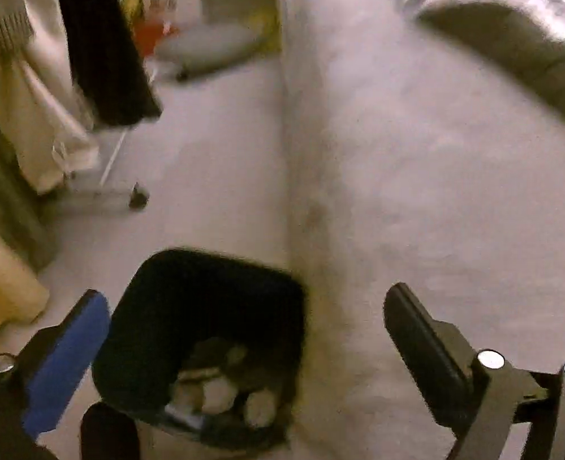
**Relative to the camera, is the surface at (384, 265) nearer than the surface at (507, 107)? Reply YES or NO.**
YES

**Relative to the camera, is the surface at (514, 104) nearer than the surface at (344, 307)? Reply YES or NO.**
NO

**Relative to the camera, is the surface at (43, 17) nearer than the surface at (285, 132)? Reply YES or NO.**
YES

